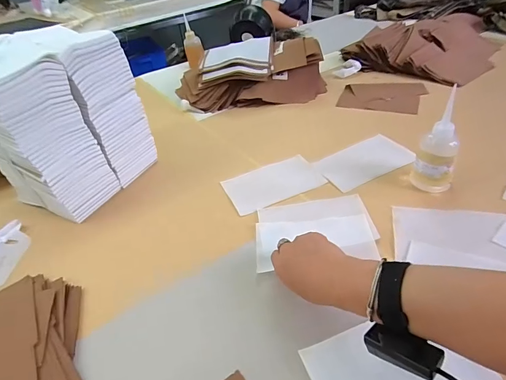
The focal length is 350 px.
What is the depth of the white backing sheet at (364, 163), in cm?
66.8
